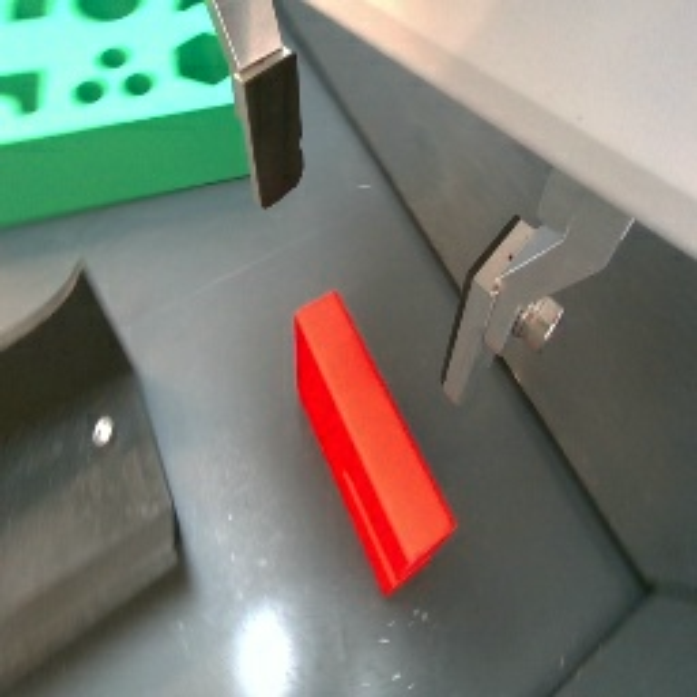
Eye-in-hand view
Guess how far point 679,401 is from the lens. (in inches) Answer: 8.3 inches
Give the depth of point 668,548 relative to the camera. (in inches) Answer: 8.4 inches
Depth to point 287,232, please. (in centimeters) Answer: 31.0 centimeters
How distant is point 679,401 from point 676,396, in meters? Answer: 0.002 meters
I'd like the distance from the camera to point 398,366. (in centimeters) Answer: 27.1 centimeters
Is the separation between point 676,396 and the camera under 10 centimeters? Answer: no
